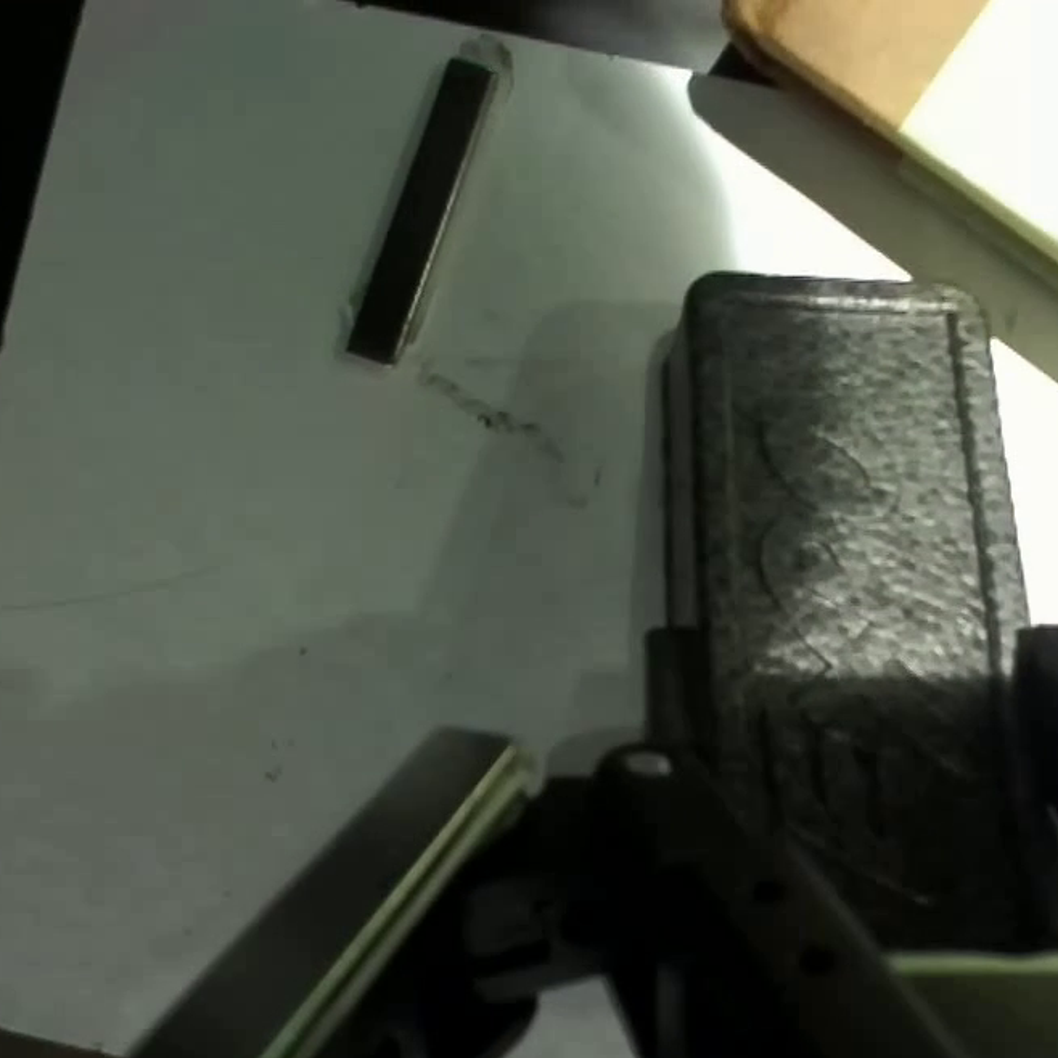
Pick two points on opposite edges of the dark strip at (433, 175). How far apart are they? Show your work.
True span ≈ 5.8 cm
Edges: (372, 361), (472, 61)
Span in pixels = √((472 - 372)² + (361 - 61)²) = 316 px
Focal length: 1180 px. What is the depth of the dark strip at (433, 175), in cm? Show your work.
Depth = focal length × true span / span in pixels = 1180 × 5.8 / 316 = 21.7 cm
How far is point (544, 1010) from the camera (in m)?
0.197
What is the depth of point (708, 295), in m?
0.189
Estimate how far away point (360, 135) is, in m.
0.218
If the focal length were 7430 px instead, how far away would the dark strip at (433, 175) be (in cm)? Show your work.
Depth = focal length × true span / span in pixels = 7430 × 5.8 / 316 = 136.4 cm
